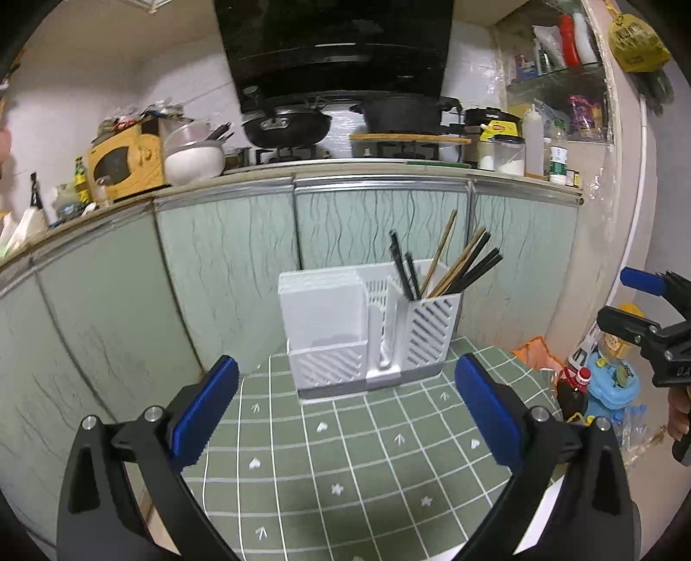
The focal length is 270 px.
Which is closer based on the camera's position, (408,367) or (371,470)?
(371,470)

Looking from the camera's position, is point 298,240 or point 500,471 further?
point 298,240

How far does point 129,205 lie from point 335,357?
2.247 ft

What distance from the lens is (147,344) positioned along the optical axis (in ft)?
1.992

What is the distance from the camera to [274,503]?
226 millimetres

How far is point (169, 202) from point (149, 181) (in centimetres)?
31.0

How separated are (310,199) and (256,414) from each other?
0.496 metres

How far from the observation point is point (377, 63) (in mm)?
781

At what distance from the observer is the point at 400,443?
1.005 ft

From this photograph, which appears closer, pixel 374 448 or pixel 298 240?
pixel 374 448

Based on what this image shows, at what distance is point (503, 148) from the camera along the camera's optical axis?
1.966 feet

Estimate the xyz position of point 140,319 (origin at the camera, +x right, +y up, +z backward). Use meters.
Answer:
(-0.583, -0.096, -0.588)

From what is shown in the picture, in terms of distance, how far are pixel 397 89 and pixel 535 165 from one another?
2.156 feet

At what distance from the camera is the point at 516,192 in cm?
58.2

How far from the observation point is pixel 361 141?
0.797m

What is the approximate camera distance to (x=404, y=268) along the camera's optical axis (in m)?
0.279

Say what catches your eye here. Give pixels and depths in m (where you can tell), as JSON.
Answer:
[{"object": "wok", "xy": [284, 125], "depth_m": 0.696}, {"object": "blue toy", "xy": [609, 380]}, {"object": "green checked cloth", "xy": [345, 465], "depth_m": 0.279}, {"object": "pot", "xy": [401, 112], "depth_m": 0.712}, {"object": "white slatted utensil holder", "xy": [367, 332], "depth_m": 0.338}]

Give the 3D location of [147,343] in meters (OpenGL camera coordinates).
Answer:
(-0.581, -0.170, -0.607)
